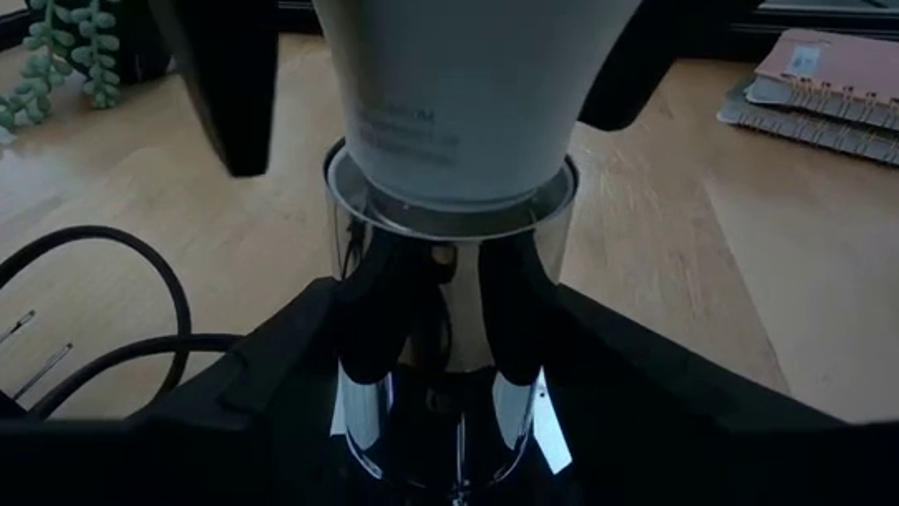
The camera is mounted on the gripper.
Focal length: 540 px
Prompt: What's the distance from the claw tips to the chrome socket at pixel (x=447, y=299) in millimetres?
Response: 26 mm

